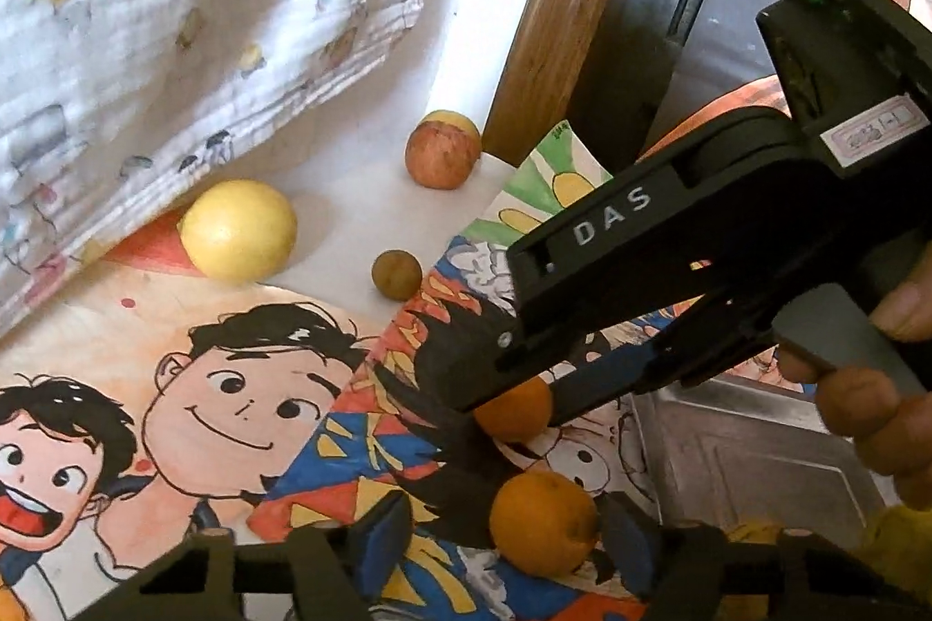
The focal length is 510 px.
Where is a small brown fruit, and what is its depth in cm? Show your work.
Position in the image: (397, 273)
Edge pixels: (378, 255), (416, 293)
Apparent size = √((416 - 378)² + (293 - 255)²) = 54 px
Real size ≈ 2.9 cm
Depth = focal length · real size / apparent size = 510 · 2.9 / 54 = 27.4 cm
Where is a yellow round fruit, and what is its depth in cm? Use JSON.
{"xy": [915, 550], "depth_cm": 16.9}
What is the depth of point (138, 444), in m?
0.149
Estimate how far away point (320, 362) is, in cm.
21.6
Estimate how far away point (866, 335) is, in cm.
11.4
